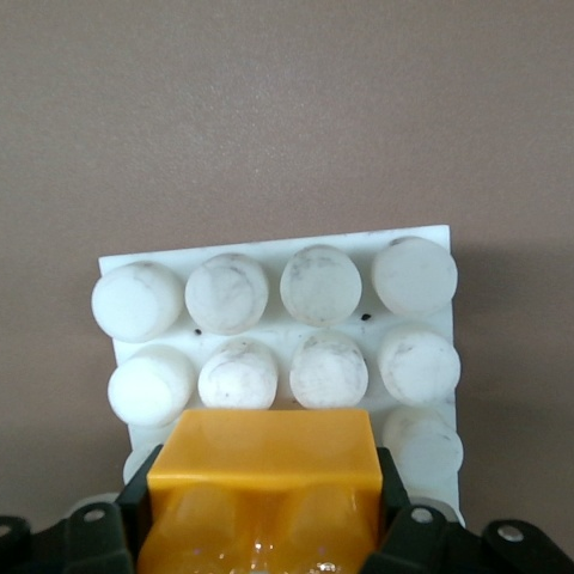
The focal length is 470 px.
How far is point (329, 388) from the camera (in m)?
0.159
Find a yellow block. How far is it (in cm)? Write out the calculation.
Location: (262, 478)
Edges: (150, 492), (382, 492)
Span in pixels = 382 − 150 = 232 px
Actual span ≈ 6.1 cm
Depth = focal length × actual span / span in pixels = 470 × 6.1 / 232 = 12.4 cm
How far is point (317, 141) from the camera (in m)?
0.166
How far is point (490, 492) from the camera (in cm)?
19.4
